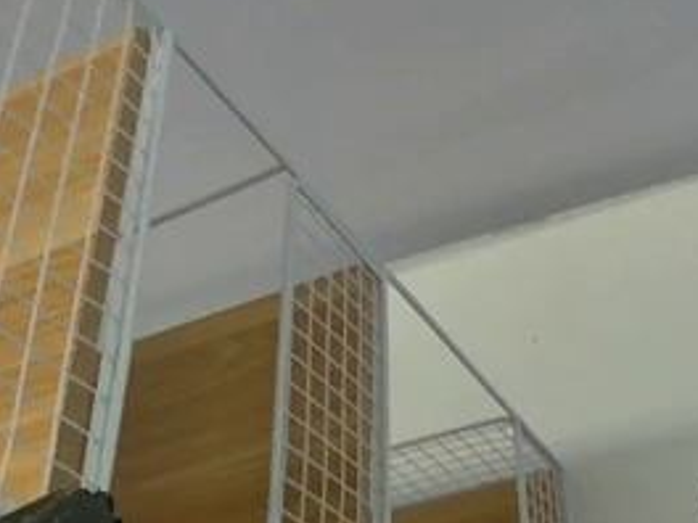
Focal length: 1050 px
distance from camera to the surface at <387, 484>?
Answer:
0.417 m
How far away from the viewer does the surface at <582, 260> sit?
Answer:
0.736 m
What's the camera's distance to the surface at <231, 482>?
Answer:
0.452 m
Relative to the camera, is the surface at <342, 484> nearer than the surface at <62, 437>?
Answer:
Nope
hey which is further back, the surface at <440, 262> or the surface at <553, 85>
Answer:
The surface at <440, 262>
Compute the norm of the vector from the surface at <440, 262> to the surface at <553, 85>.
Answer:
0.183 m
